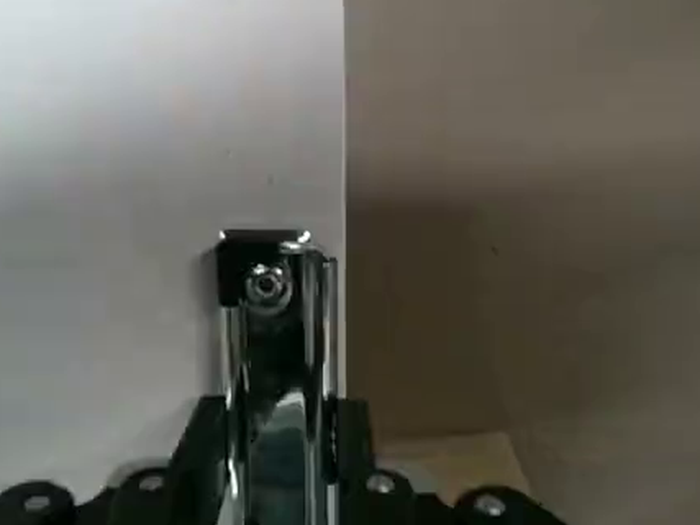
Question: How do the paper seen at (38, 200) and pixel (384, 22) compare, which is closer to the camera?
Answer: The paper seen at (38, 200)

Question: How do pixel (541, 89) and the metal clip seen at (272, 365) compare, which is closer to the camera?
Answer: The metal clip seen at (272, 365)

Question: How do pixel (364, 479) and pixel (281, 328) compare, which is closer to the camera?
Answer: Pixel (364, 479)

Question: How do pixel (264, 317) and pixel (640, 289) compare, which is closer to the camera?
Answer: Pixel (264, 317)

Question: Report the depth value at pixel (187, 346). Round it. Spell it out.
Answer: Sixteen centimetres

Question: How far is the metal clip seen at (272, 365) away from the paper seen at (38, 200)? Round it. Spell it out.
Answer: Eight centimetres

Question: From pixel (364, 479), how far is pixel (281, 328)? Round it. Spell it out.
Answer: Four centimetres

